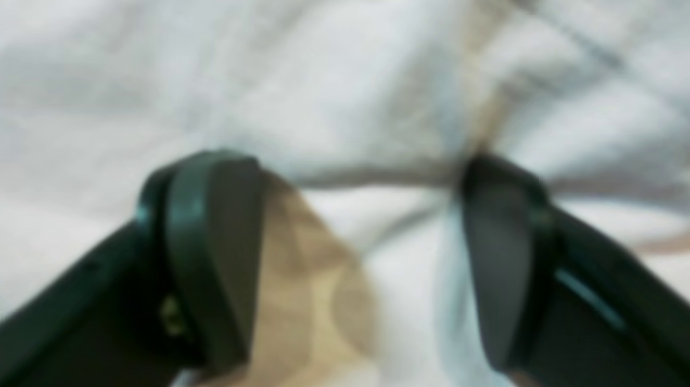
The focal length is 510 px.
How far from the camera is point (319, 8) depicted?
0.124 meters

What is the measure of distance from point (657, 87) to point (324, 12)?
0.254 feet

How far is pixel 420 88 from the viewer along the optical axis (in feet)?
0.384

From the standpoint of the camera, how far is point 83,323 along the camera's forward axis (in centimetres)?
7.0

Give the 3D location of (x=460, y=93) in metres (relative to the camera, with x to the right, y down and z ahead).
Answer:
(0.027, -0.023, 0.118)

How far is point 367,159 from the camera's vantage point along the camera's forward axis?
117 millimetres

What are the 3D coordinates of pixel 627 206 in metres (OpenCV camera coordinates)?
(0.060, 0.003, 0.105)

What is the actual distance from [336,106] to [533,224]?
0.184 feet

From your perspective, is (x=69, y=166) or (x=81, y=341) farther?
(x=69, y=166)

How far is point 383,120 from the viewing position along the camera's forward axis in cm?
11.7

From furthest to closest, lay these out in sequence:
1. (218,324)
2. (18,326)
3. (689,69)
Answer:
(689,69) > (218,324) > (18,326)

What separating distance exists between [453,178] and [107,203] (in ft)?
0.256

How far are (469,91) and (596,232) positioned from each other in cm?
4.8

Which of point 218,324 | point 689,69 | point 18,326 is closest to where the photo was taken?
point 18,326

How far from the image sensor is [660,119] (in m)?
0.110

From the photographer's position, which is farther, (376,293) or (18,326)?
(376,293)

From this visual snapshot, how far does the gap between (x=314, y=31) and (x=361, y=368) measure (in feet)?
0.265

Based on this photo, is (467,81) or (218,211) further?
(467,81)

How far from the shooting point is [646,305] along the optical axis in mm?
65

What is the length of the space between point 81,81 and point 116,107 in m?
0.014

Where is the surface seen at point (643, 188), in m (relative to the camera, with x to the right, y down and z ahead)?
(0.063, -0.001, 0.106)

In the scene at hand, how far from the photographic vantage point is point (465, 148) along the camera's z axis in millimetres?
113

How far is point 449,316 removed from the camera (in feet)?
0.378
